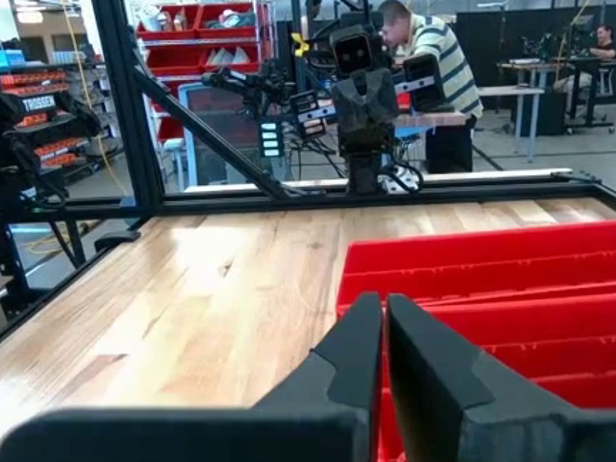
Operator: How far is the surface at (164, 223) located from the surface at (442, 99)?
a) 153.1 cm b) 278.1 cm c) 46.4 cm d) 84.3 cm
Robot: c)
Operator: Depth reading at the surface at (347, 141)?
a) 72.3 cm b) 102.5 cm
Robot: a)
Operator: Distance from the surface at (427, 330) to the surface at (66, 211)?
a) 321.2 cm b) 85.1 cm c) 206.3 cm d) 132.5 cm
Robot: b)
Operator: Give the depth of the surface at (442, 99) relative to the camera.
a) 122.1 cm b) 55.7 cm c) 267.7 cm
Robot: b)
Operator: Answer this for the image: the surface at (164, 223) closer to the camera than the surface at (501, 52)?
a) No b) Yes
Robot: b)
